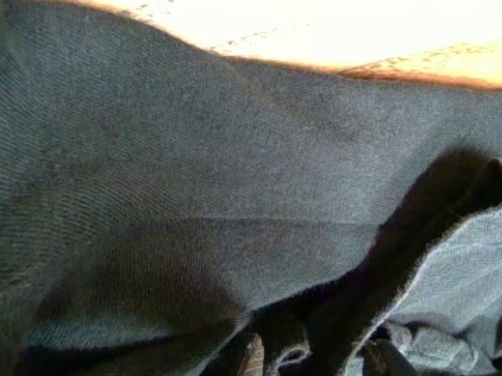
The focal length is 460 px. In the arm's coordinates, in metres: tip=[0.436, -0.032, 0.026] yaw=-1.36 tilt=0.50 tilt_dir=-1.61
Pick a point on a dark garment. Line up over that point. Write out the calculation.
Dark garment: pixel (144, 196)
Spot straight below the gripper: (251, 256)
Offset right in the image ≈ -0.022 m
Offset up in the image ≈ 0.024 m
Image right, in the arm's axes = (cos(yaw), sin(yaw)) = (cos(-1.36), sin(-1.36)) = (0.209, -0.978)
Image up, in the arm's axes = (-sin(yaw), cos(yaw)) = (0.978, 0.209)
Move = offset right * image right + offset up * image up = -0.022 * (0.209, -0.978) + 0.024 * (0.978, 0.209) = (0.019, 0.027) m
New position = tip + move = (0.436, -0.032) + (0.019, 0.027) = (0.455, -0.005) m
Distance to move = sqrt(0.019^2 + 0.027^2) = 0.033 m
Lined up already (within 0.02 m)? 0.033 >= 0.02, so no
